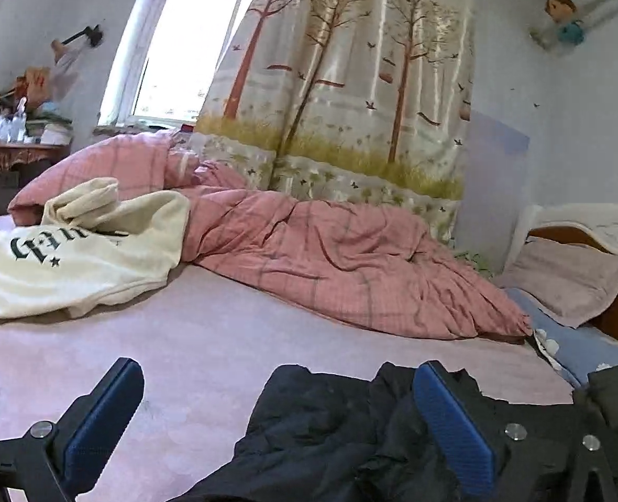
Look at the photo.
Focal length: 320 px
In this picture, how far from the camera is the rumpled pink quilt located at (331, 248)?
around 784mm

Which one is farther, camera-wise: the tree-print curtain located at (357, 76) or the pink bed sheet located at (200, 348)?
the tree-print curtain

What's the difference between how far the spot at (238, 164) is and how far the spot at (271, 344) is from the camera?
around 733mm

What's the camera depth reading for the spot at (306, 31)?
around 1131mm

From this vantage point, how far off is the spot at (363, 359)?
around 485mm

